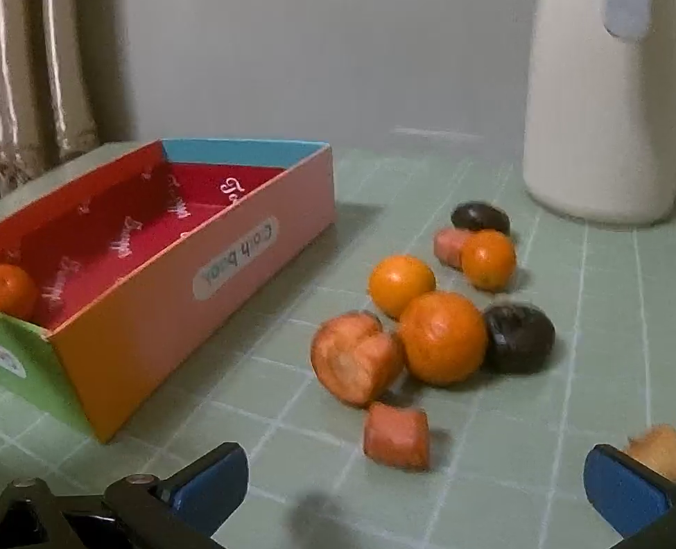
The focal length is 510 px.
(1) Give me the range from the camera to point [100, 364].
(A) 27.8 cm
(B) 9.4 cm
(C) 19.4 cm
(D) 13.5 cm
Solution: (C)
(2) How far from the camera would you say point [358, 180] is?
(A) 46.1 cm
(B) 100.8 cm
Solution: (A)
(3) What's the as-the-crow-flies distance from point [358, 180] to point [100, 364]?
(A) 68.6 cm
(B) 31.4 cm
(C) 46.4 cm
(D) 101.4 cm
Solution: (B)
